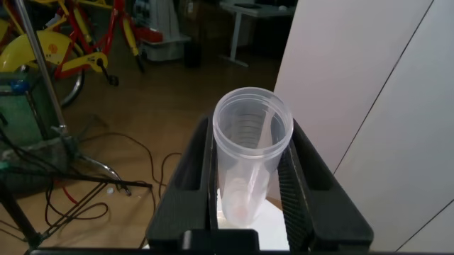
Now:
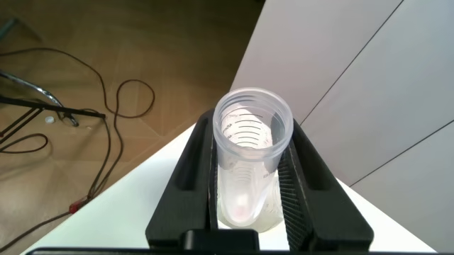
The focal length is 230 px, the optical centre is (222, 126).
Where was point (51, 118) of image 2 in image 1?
[111, 189]
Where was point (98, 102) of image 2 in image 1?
[147, 174]
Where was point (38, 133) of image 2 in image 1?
[101, 202]
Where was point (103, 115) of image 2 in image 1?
[151, 185]
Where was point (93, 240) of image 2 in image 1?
out of view
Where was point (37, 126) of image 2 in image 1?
[101, 196]
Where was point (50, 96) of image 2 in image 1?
[112, 172]
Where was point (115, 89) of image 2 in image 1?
[160, 162]
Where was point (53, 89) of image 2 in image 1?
[115, 166]
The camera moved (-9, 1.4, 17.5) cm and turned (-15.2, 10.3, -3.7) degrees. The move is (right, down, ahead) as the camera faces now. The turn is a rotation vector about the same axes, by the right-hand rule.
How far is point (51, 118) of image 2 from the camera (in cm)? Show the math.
In image 1: (111, 189)
Lens distortion: small
Corrected for the turn = (111, 189) rotated by (15.2, -10.3, 3.7) degrees = (57, 121)
Disparity in x = 57 - 51 = 6 px, too small to triangulate
Depth ~ 110.8 cm
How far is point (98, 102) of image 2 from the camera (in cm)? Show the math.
In image 1: (147, 174)
Lens distortion: small
Corrected for the turn = (147, 174) rotated by (15.2, -10.3, 3.7) degrees = (98, 107)
Disparity in y = 107 - 102 = 5 px, too small to triangulate
Depth ~ 125.9 cm
